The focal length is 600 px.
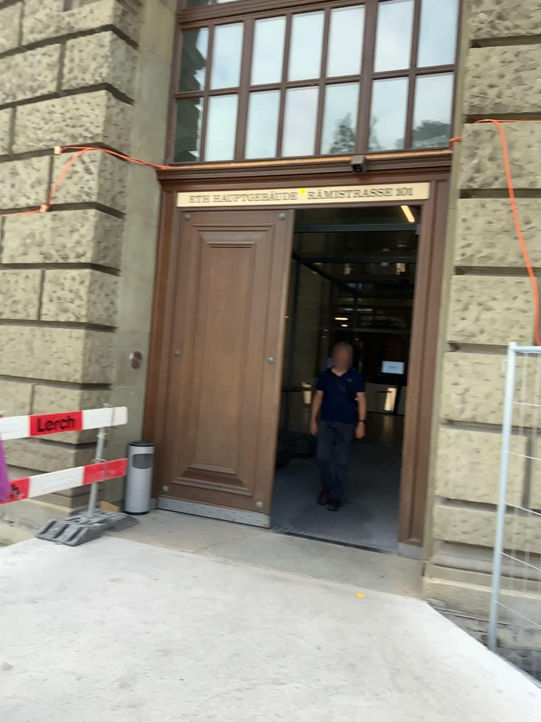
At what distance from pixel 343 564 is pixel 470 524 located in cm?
99

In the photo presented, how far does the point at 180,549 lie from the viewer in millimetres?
4453

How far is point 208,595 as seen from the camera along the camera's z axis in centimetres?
374

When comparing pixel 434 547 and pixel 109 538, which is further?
pixel 109 538

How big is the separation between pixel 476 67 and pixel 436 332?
178 centimetres

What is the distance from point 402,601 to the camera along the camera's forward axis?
375 cm

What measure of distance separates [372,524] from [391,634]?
164 cm

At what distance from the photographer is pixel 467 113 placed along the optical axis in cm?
401

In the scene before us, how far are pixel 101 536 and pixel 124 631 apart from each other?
1.53 meters

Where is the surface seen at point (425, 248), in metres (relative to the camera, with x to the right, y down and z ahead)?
(1.28, -0.92, 5.00)

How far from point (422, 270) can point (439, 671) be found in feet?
9.93

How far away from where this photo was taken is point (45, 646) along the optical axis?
302 centimetres

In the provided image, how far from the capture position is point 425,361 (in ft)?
15.5

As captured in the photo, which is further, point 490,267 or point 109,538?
point 109,538

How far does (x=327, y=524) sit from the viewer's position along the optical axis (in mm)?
4984

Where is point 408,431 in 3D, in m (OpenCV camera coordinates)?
(1.10, 0.58, 4.82)

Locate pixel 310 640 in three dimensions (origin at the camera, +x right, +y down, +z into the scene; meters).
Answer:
(0.21, 1.53, 3.28)

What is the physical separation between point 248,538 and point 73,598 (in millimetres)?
1549

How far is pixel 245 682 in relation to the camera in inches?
113

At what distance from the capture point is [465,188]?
13.1 feet
